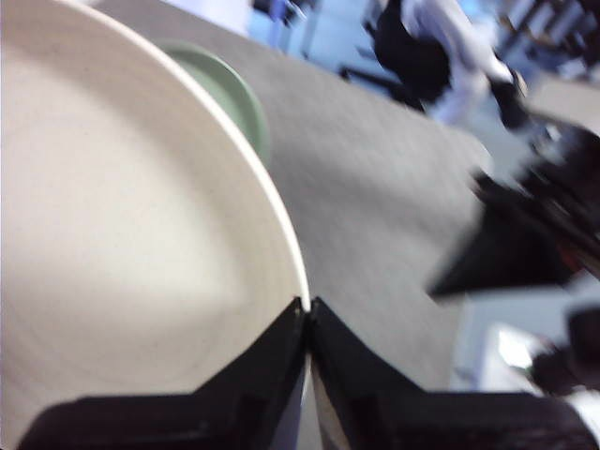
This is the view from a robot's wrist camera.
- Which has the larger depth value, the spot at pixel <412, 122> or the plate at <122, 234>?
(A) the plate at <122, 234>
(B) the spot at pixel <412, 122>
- (B)
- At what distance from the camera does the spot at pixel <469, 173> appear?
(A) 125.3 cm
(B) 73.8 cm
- (B)
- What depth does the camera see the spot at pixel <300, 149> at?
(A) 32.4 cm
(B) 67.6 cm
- (B)
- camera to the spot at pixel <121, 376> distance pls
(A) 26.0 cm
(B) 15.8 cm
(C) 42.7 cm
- (B)
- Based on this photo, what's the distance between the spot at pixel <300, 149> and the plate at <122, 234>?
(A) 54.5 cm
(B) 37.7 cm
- (A)
